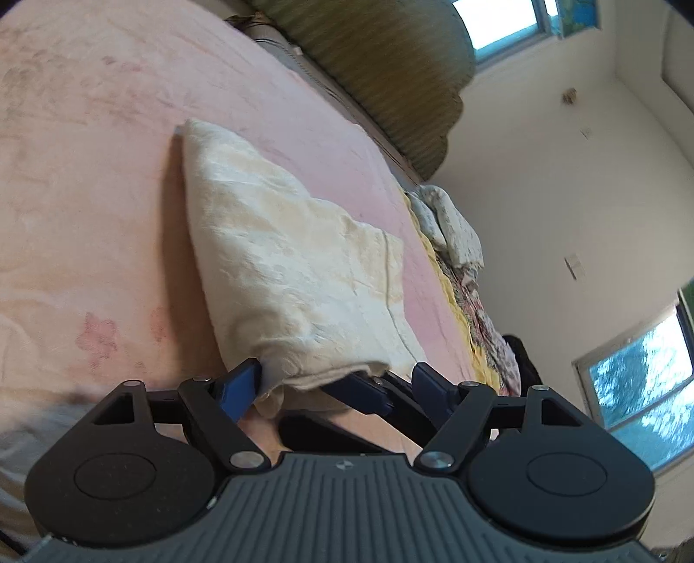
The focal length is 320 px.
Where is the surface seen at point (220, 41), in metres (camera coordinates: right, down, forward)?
(-0.216, -0.438, 0.411)

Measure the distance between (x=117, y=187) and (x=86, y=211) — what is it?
0.112 ft

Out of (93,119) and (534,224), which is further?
(534,224)

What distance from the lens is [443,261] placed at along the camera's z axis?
3.744 feet

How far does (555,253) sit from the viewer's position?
5.880ft

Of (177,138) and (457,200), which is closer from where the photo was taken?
(177,138)

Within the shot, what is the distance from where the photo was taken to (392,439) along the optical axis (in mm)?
310

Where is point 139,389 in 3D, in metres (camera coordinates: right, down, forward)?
(-0.064, 0.031, 0.083)

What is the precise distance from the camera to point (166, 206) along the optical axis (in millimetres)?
205

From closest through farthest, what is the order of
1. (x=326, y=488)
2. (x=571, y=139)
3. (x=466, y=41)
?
(x=326, y=488), (x=466, y=41), (x=571, y=139)

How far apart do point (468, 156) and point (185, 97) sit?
238.9 cm

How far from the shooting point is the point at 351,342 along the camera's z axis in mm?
177

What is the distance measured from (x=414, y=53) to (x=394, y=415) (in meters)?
1.75

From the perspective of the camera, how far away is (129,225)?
0.559ft

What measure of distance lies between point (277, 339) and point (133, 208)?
0.444 feet

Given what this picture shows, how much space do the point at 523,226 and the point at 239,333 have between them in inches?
88.16

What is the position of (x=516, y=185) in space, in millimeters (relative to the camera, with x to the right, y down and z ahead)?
(1245, -759, 2009)

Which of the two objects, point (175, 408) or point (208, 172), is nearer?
point (175, 408)

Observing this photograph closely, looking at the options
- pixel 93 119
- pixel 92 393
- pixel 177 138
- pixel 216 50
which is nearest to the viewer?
pixel 92 393

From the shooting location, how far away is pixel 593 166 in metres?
1.66

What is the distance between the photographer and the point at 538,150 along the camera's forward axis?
192.4cm

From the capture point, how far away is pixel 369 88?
147.3 centimetres

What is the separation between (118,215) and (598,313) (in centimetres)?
223.9
